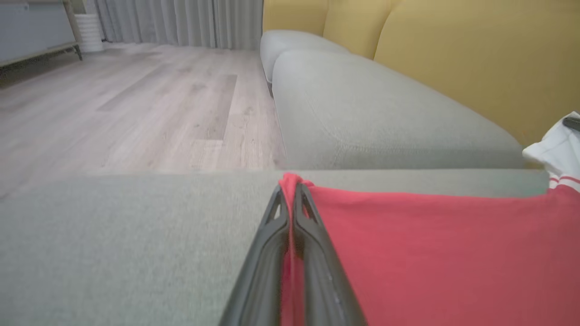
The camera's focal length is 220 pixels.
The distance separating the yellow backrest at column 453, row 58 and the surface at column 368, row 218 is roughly 92.8 centimeters.
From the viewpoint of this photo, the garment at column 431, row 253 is 18.2 centimeters away.
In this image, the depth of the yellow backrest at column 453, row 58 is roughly 79.9 centimeters.
